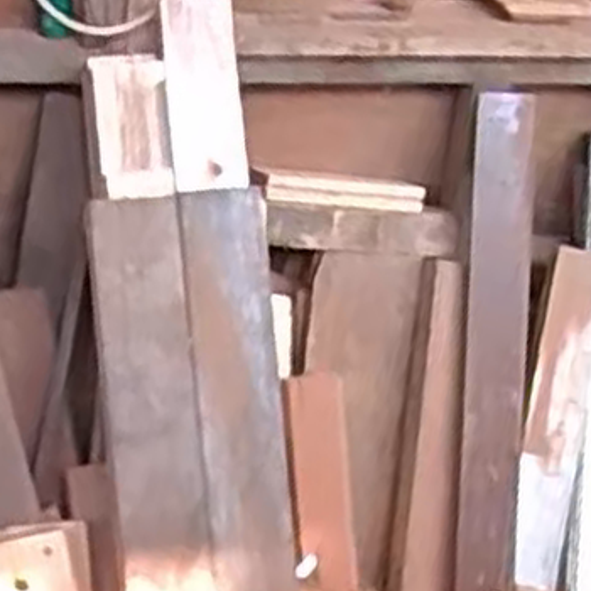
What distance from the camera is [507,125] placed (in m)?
1.74

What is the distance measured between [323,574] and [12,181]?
727mm

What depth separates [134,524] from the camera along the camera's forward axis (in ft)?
4.64

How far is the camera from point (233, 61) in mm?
1556

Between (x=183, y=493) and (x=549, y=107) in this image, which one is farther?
(x=549, y=107)

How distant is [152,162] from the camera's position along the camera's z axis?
4.815 feet

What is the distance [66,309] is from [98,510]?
261mm

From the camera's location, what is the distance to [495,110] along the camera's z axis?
1714 mm

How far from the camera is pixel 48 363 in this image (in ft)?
5.29

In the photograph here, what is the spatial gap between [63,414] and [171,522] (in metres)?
0.25

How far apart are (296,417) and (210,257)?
0.41m

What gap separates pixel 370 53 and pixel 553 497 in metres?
0.69

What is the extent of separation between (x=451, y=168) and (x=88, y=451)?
25.46 inches

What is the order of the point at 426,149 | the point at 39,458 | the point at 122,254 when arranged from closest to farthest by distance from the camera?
the point at 122,254, the point at 39,458, the point at 426,149

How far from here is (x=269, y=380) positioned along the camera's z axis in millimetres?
1497

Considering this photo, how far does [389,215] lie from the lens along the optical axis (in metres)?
1.77

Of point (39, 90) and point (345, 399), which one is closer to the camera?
point (39, 90)

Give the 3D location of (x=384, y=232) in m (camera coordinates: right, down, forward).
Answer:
(0.123, -0.090, 1.765)

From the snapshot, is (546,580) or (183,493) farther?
(546,580)

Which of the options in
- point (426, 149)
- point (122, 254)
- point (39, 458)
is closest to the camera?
point (122, 254)

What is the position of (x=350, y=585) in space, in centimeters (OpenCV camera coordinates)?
(7.6, 41.3, 180.6)

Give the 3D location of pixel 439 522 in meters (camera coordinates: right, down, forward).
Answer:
(0.203, 0.322, 1.807)

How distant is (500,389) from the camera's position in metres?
1.77
